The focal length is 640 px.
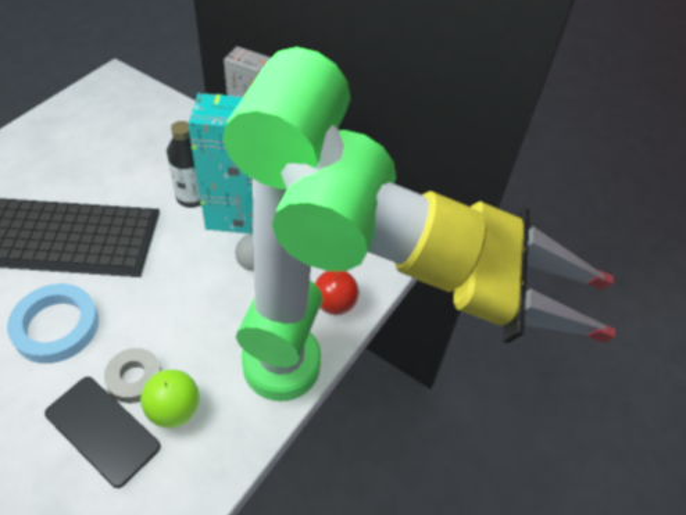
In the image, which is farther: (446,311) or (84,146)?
(446,311)

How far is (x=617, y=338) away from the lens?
81.15 inches

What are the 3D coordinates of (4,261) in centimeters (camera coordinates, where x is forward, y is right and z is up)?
(93.6, -49.8, -0.6)

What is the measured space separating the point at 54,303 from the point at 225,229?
270 mm

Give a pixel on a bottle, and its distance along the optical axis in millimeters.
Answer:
(182, 165), 964 millimeters

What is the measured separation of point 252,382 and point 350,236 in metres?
0.398

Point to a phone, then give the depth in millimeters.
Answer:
[103, 431], 799 millimeters

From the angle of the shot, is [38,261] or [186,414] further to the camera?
[38,261]

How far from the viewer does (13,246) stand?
95.4 centimetres

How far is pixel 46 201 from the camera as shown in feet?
3.317

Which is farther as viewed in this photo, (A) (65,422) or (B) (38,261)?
(B) (38,261)

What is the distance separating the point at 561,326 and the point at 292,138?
282mm

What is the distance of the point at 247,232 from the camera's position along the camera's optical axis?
3.315ft

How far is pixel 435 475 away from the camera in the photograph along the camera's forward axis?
1759 mm

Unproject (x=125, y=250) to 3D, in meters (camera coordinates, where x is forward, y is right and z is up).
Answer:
(0.959, -0.326, 0.010)

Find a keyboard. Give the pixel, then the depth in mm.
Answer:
(15, 233), 965 mm

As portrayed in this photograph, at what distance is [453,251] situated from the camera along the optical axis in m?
0.518

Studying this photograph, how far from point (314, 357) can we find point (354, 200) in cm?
40.2

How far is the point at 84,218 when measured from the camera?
99.1 cm

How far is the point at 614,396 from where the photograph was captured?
193.7 cm
